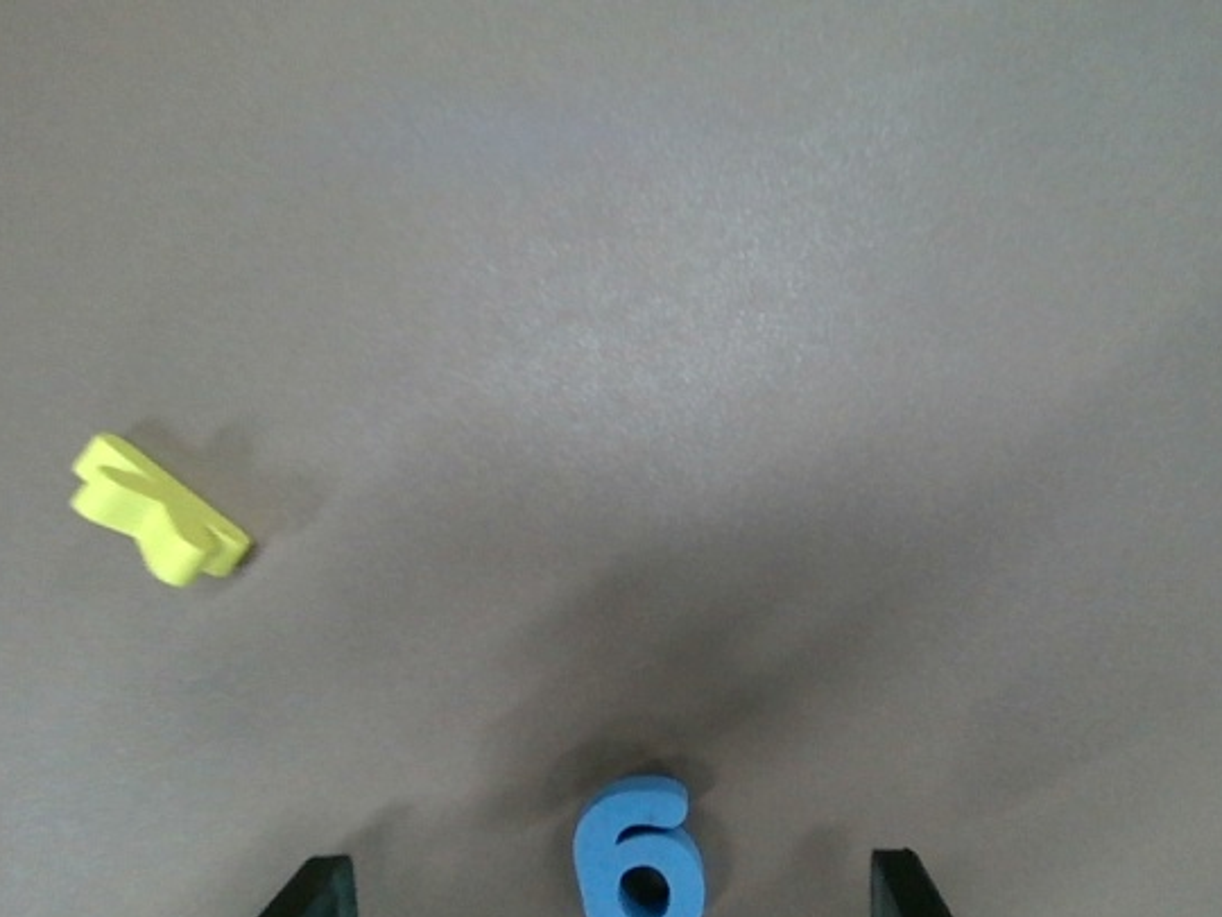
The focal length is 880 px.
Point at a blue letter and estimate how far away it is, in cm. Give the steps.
Position in the image: (639, 866)
Endpoints: (577, 876), (698, 854)
Size in pixels = √((698 − 577)² + (876 − 854)²) = 123 px
Real size ≈ 2.3 cm
Distance from the camera = focal length × real size ÷ size in pixels = 880 × 2.3 ÷ 123 = 16.5 cm
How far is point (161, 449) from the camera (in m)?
0.16
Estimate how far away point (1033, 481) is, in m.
0.17
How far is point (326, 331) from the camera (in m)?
0.16
